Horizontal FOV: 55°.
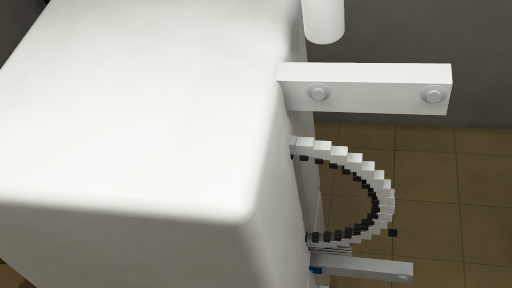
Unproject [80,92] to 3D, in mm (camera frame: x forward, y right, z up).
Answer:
(1046, -374, 110)

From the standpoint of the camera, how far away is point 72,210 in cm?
88.8

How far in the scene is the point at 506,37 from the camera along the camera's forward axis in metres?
2.39

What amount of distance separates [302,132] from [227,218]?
548 millimetres

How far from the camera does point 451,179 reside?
8.924 feet

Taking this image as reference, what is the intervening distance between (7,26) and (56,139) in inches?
74.65

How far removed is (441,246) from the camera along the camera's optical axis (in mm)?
2485

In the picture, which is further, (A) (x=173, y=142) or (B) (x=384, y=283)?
(B) (x=384, y=283)

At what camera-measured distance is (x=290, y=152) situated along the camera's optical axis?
113.5 centimetres

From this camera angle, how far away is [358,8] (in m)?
2.42

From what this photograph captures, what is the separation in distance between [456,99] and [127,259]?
2.29m

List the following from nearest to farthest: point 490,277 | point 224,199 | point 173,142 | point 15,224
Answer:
1. point 224,199
2. point 173,142
3. point 15,224
4. point 490,277

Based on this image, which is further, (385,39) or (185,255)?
(385,39)

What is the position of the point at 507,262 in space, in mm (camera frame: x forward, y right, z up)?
(2381, 1221, -575)

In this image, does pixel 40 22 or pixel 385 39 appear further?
pixel 385 39

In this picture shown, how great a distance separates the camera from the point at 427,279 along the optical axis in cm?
239.1

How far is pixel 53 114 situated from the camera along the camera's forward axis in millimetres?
1016

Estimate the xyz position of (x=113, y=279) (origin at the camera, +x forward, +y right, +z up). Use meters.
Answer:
(1.135, -0.330, -0.314)

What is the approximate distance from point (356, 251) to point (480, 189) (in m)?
0.77

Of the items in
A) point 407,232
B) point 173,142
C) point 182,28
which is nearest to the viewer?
point 173,142

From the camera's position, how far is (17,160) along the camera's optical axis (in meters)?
0.95

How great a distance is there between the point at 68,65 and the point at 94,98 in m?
0.15

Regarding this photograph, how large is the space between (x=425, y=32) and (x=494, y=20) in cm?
31.2
